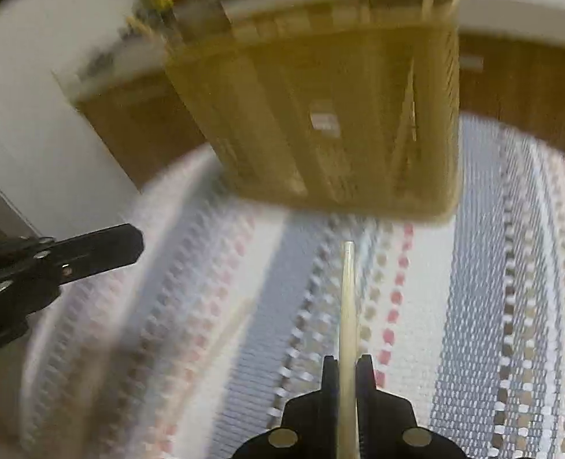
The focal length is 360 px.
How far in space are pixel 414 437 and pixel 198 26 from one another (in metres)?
0.24

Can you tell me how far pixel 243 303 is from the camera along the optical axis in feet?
0.79

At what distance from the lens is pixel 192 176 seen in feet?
1.20

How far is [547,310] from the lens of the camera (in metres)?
0.16

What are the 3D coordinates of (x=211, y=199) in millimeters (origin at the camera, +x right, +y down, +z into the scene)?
(-66, -29, 328)

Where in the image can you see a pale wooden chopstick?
[348,301]

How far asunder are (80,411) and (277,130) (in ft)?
0.87

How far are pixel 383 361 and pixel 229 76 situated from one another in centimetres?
18.8

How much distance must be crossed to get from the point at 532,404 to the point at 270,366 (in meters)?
0.15

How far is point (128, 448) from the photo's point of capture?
0.20m

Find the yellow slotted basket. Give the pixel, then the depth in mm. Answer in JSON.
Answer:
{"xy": [332, 122], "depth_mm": 197}

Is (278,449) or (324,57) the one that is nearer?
(278,449)

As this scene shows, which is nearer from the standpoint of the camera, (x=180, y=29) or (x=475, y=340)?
(x=475, y=340)

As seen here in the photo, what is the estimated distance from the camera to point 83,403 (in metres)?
0.24

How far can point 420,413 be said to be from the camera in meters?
0.15

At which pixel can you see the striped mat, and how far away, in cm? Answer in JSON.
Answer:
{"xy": [552, 341], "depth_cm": 14.8}

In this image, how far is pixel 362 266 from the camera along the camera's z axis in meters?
0.23

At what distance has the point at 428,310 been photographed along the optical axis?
0.19 m

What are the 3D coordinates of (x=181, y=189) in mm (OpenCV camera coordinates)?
(-105, -43, 359)

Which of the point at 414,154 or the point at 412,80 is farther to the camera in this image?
the point at 414,154
